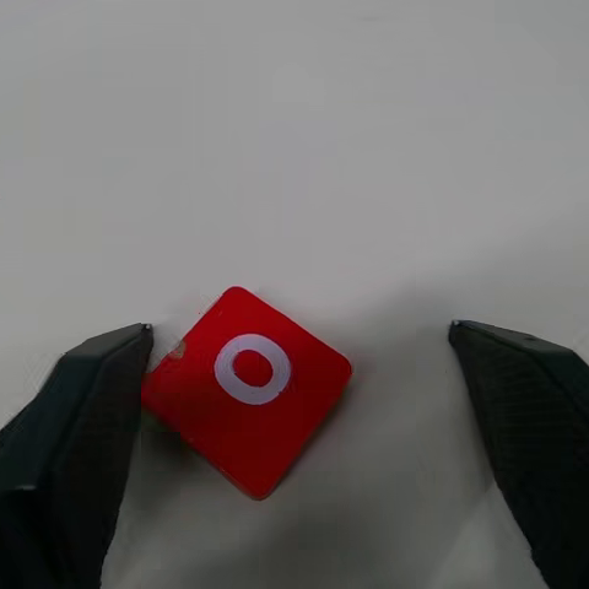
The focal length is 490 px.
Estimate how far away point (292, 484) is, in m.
0.095
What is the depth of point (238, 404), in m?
0.089
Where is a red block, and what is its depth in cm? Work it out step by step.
Position in the image: (249, 385)
Endpoints: (196, 450), (296, 324)
Apparent span = sqrt((296 - 196)^2 + (450 - 324)^2) = 161 px
Real span ≈ 3.0 cm
Distance from the camera = focal length * real span / apparent span = 490 * 3.0 / 161 = 9.1 cm
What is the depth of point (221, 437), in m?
0.087
